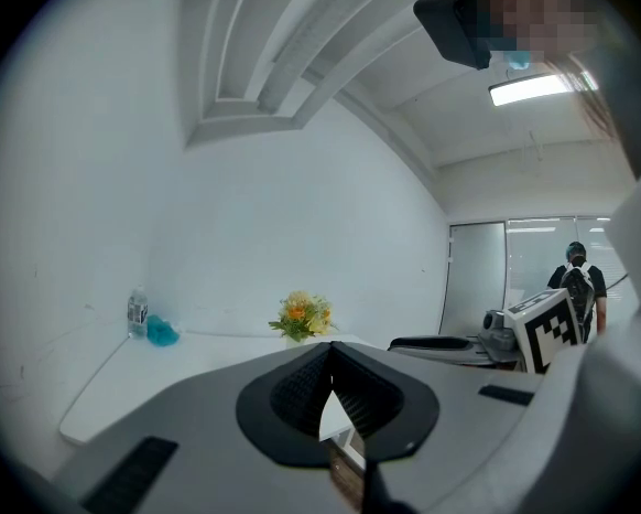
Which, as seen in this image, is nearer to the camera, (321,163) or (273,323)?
(273,323)

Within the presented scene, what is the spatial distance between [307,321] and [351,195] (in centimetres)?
96.0

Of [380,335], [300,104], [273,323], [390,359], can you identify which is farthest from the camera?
[380,335]

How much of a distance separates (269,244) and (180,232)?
0.411 metres

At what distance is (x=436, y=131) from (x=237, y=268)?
10.200 ft

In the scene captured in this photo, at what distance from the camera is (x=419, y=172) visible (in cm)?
205.9

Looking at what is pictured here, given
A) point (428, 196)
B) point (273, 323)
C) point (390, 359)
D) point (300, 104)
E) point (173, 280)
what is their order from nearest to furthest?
point (390, 359)
point (273, 323)
point (173, 280)
point (300, 104)
point (428, 196)

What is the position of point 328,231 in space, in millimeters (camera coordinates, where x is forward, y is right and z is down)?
(1001, 50, -158)

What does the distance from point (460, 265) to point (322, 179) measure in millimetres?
2457

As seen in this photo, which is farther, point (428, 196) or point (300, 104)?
point (428, 196)

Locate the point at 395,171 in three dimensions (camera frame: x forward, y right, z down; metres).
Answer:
(1.443, 0.742, -0.848)

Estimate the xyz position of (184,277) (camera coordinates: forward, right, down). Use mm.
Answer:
(599, -582, 88)

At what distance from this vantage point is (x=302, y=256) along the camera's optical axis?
0.905 metres

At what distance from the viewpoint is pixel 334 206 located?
1026mm

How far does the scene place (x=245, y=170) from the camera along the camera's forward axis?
734 millimetres

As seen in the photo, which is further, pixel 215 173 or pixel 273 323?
pixel 215 173

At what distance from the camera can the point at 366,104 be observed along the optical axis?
4.701ft

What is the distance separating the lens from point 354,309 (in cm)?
111.4

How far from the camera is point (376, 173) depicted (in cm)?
126.9

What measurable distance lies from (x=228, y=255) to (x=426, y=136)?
3.073 m

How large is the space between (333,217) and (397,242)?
72.8 centimetres

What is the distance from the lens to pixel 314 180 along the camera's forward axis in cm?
94.7

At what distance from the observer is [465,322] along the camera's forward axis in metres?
1.856
